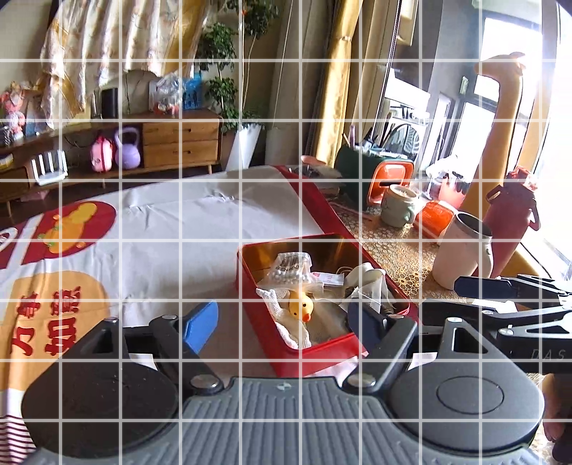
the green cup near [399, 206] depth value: 56.7 cm
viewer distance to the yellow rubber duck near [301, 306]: 28.1 cm
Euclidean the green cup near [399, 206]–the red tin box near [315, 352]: 44.0 cm
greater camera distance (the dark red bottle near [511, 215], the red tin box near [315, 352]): the dark red bottle
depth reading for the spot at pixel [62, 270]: 32.7 cm
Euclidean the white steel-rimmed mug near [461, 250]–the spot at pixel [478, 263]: 4.0 cm
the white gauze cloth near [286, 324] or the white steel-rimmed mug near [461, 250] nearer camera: the white gauze cloth
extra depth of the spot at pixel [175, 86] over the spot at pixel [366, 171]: 77.3 cm
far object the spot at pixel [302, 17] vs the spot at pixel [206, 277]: the spot at pixel [302, 17]
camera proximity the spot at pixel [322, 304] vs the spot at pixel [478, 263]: the spot at pixel [322, 304]
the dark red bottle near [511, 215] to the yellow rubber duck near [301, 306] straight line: 43.0 cm
